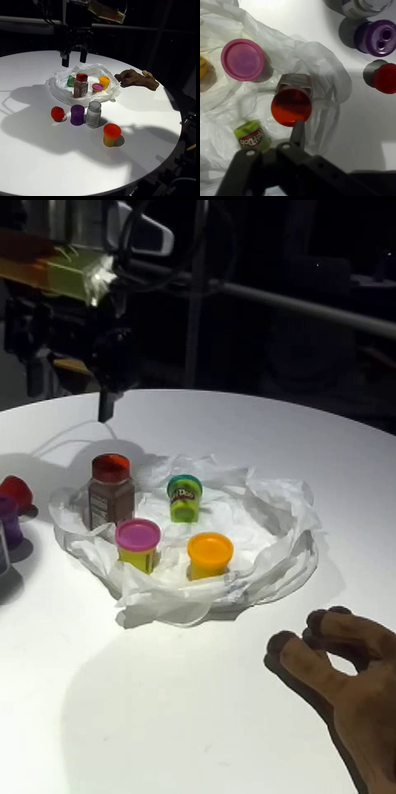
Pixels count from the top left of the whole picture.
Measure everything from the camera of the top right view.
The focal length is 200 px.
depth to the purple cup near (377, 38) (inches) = 9.7
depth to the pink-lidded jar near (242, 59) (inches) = 9.6
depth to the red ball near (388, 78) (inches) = 11.3
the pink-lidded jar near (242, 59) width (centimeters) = 5.1
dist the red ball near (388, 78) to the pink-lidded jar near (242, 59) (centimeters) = 19.8
